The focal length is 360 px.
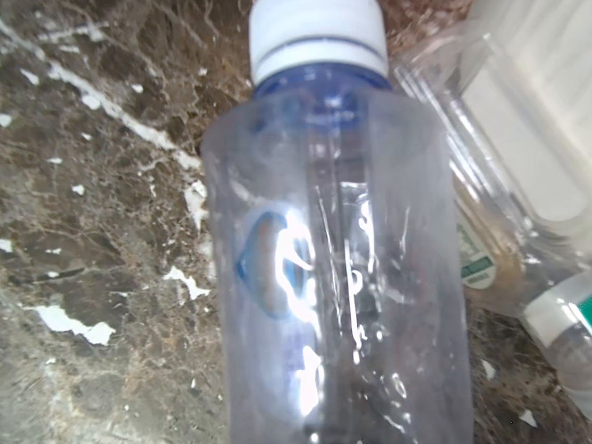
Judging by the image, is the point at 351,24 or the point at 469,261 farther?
the point at 469,261

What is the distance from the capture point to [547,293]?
119 millimetres

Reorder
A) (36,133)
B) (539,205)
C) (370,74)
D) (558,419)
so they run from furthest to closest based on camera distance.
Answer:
(36,133), (558,419), (539,205), (370,74)

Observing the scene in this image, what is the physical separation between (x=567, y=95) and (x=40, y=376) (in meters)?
0.229

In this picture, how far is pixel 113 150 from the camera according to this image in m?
0.187

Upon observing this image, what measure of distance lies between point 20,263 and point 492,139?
0.194 metres

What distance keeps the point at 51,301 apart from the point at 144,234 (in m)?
0.042

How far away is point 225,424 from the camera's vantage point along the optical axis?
0.147 m

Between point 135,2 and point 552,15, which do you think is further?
point 135,2

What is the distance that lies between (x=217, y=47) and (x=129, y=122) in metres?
0.058

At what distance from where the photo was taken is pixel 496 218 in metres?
0.122

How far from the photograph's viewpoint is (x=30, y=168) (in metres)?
0.183

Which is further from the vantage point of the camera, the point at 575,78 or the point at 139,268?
the point at 139,268

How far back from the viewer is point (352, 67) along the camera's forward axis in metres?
0.081

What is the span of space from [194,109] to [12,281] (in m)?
0.102

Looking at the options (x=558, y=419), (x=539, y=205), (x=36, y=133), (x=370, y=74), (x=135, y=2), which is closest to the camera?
(x=370, y=74)

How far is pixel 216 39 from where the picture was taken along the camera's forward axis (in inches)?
8.26

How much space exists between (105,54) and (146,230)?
8.8 cm

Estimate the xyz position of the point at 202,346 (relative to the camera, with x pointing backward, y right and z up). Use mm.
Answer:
(-157, -38, -50)

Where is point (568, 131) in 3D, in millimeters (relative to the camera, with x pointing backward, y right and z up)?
(-132, 111, 35)

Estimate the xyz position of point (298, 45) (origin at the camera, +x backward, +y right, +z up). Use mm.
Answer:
(-82, 2, 35)

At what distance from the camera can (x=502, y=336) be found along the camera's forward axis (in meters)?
0.157

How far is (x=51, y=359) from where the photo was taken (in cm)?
15.6
